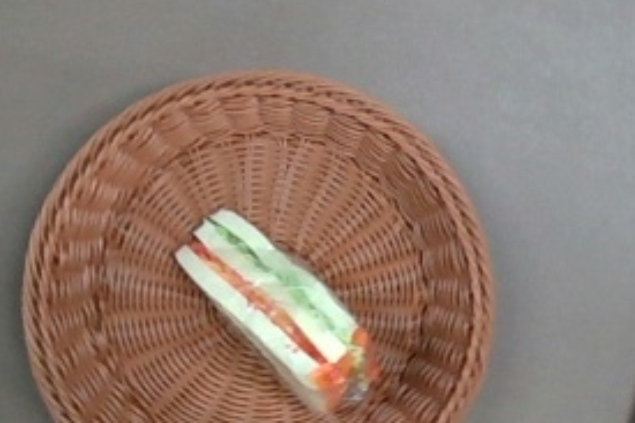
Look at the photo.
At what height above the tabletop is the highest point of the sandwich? About 0.133 meters.
